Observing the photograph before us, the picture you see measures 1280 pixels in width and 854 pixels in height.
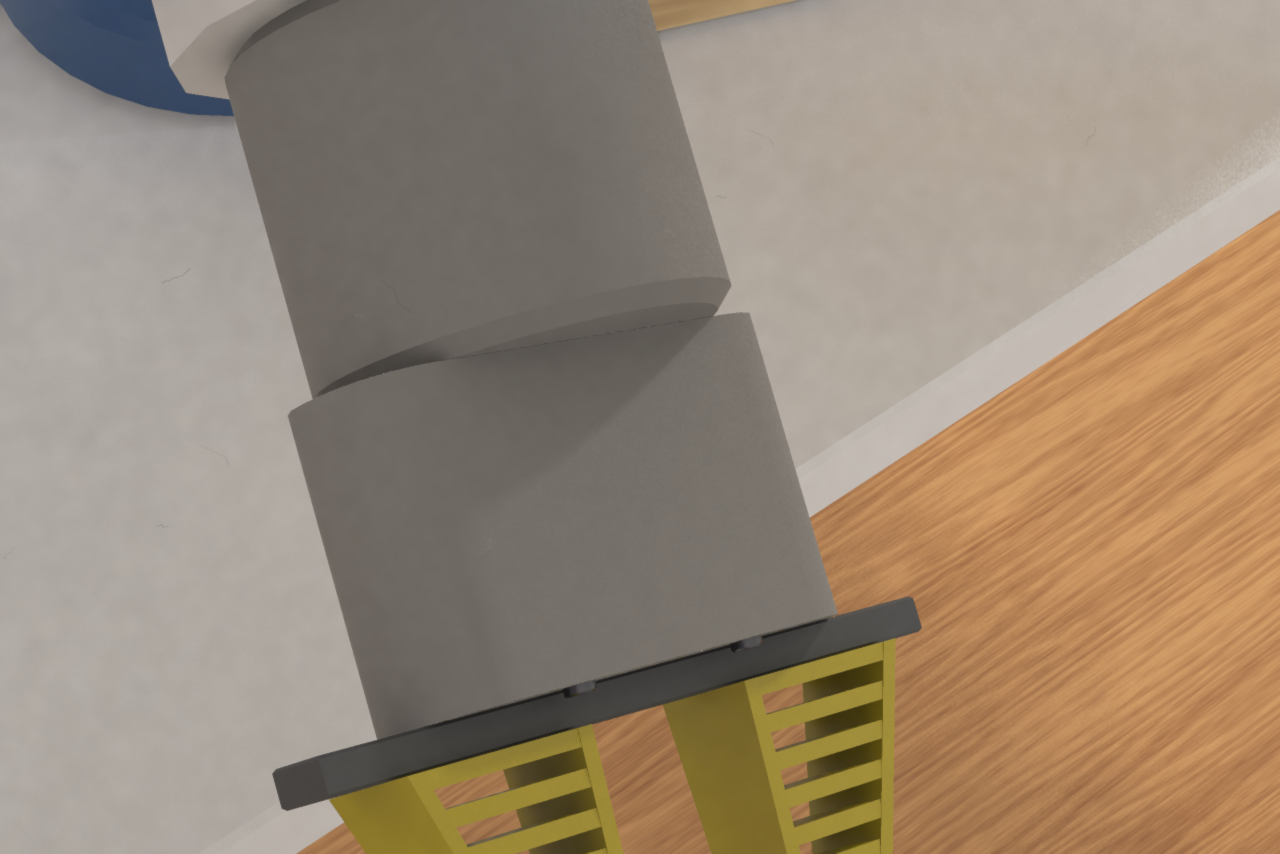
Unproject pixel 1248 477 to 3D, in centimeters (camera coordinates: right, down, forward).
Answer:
(33.6, 2.8, 163.2)

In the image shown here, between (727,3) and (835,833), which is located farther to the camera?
(727,3)

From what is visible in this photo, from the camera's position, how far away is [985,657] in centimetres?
155.6

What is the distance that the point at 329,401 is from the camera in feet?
1.373

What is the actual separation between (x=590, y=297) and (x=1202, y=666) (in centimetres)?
119.2

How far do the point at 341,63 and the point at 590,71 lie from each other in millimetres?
36

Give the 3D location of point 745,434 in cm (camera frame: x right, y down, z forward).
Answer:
(1.6, 0.1, 45.3)

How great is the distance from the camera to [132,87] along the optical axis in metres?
0.796

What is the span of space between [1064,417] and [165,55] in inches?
37.06

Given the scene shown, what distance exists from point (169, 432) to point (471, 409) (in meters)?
0.341

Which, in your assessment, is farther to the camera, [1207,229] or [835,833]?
[1207,229]

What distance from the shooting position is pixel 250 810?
0.691 m

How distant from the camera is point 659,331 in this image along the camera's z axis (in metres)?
0.448

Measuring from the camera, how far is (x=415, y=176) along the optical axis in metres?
0.419

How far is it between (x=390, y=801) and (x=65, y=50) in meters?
0.435

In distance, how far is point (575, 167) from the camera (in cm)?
42.2

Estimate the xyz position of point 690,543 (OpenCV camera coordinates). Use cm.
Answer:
(0.8, 1.7, 44.0)

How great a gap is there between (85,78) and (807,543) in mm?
404

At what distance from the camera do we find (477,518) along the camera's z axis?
1.365 feet

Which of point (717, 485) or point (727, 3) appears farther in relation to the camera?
point (727, 3)

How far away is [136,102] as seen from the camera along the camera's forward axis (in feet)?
2.628
